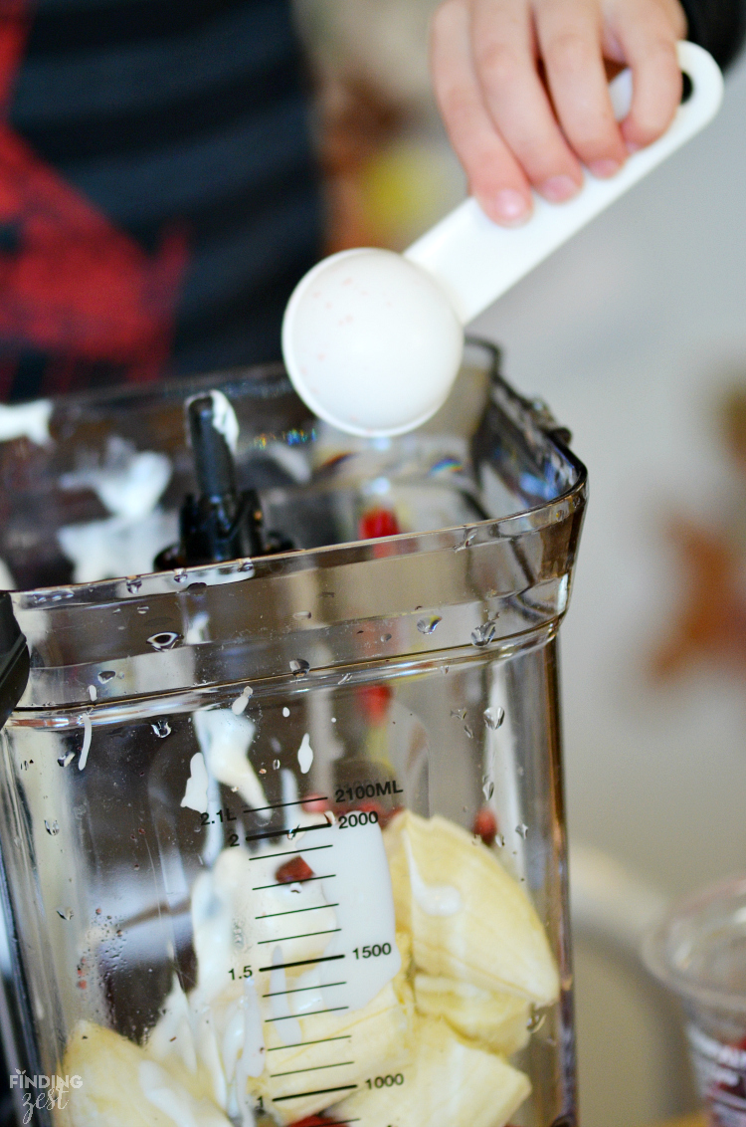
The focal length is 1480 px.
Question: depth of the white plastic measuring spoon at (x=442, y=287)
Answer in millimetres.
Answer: 390 millimeters

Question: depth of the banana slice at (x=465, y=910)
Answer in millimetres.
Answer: 332 millimeters

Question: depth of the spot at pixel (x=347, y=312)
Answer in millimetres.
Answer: 364 millimeters

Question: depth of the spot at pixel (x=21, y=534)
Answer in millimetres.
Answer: 460 millimeters

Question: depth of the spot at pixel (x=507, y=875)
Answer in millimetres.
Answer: 338 millimeters

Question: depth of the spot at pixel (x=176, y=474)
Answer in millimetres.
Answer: 461 millimeters

